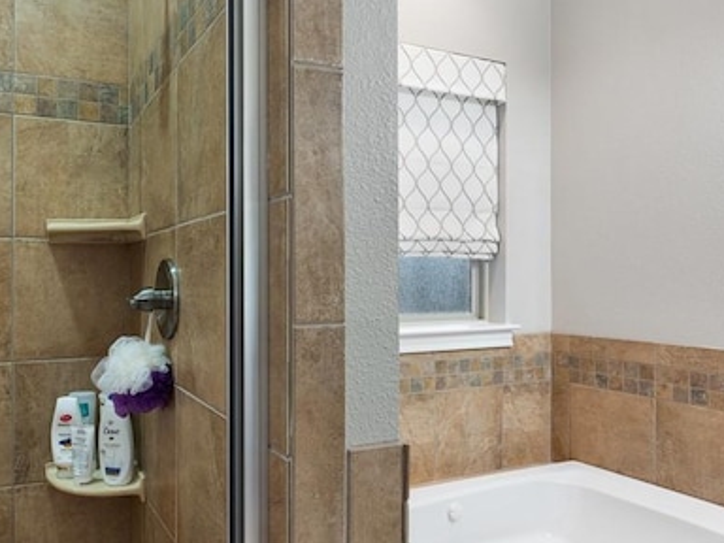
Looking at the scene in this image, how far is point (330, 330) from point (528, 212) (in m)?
1.78

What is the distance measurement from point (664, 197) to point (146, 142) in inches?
62.6

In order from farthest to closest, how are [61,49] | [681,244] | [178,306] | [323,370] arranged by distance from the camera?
1. [681,244]
2. [61,49]
3. [178,306]
4. [323,370]

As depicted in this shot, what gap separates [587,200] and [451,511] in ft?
3.72

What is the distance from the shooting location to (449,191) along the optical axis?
6.92 ft

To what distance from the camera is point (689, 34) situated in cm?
198

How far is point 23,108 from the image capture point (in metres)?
1.17

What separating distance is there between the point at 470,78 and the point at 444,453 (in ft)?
4.07

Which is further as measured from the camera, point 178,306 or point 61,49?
point 61,49

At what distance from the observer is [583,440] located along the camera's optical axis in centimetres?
226

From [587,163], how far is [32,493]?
6.45 feet

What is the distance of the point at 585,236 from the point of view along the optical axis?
2.25 meters

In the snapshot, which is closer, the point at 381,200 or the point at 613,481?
the point at 381,200

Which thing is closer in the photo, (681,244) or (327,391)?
(327,391)

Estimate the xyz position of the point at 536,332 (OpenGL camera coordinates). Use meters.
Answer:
(0.61, -0.22, -2.32)

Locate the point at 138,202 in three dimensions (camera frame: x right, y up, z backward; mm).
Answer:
(-452, 139, -1184)

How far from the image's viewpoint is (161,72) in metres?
1.05

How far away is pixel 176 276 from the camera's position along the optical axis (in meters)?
0.95

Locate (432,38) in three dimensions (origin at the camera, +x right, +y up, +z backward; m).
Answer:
(0.22, 0.76, -2.04)

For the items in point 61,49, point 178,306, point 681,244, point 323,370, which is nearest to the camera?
point 323,370

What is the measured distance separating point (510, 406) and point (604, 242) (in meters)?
0.64

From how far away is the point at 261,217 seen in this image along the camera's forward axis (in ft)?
2.29

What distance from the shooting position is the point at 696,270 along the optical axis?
195cm
